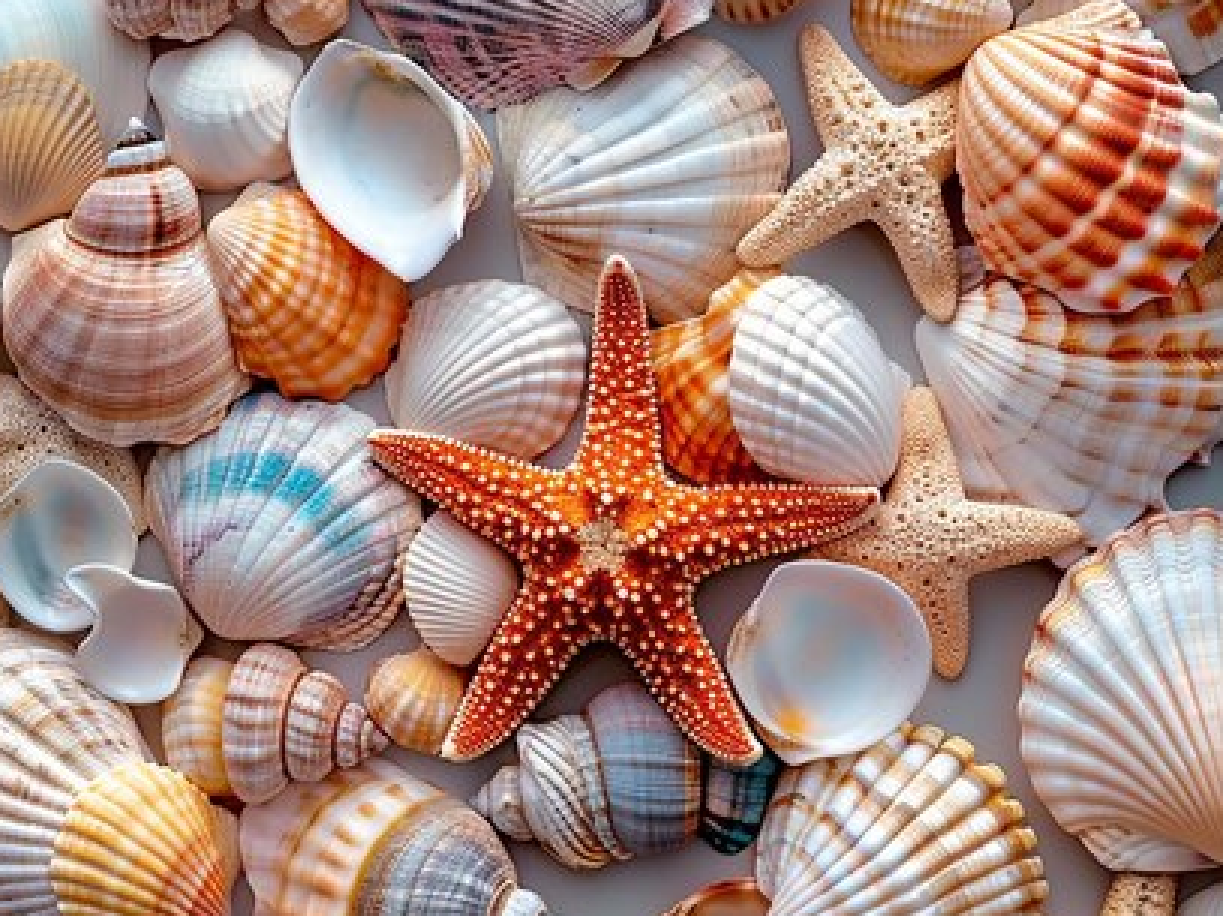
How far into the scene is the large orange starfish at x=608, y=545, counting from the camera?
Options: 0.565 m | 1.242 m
0.565 m
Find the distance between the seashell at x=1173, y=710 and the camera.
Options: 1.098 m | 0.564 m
0.564 m
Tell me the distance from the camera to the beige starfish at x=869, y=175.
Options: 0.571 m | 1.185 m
0.571 m
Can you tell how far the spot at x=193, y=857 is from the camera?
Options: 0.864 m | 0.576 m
0.576 m
